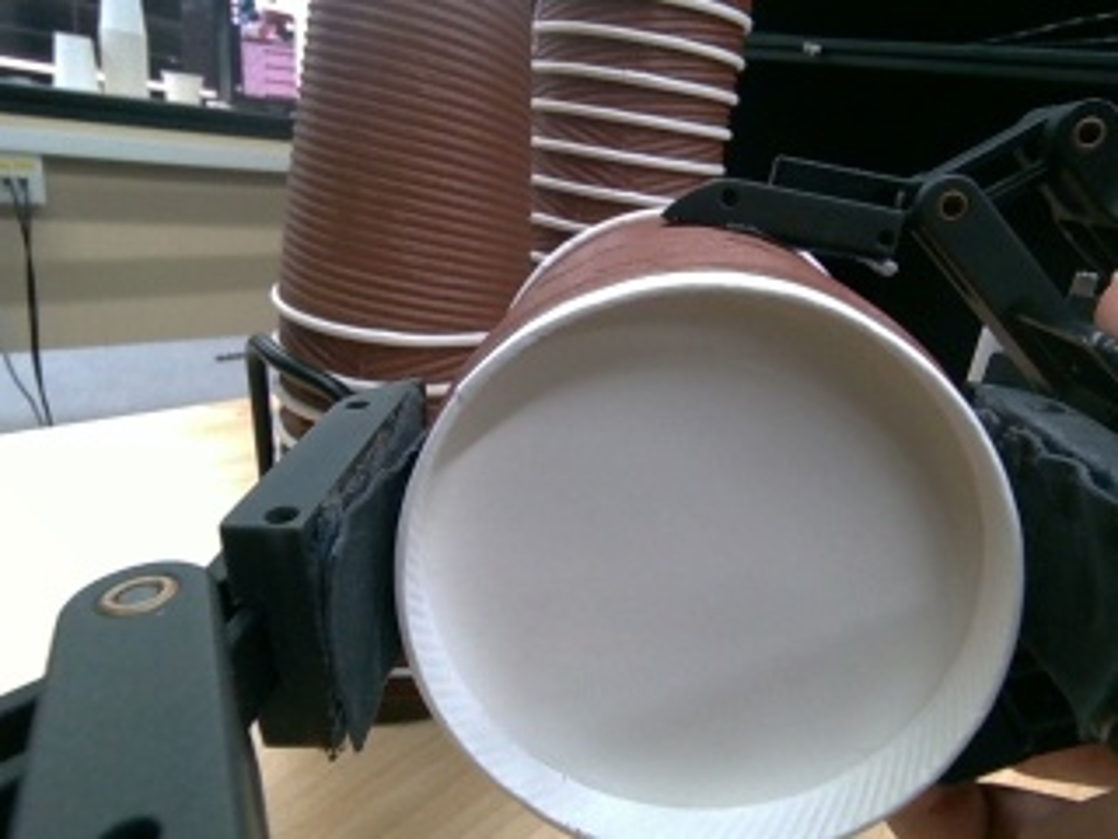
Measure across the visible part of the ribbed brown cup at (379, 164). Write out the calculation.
True size ≈ 7.0 cm
Opposite edges: (293, 160), (527, 171)
Size in the image = sqrt((527 - 293)^2 + (171 - 160)^2) = 234 px
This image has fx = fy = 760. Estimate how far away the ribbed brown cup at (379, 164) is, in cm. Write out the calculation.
Depth = focal length * true size / size in the image = 760 * 7.0 / 234 = 22.7 cm
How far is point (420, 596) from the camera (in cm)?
8.7
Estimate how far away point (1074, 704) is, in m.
0.079
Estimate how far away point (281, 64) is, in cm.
189.2
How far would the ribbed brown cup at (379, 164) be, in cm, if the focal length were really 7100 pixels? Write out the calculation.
Depth = focal length * true size / size in the image = 7100 * 7.0 / 234 = 212.4 cm
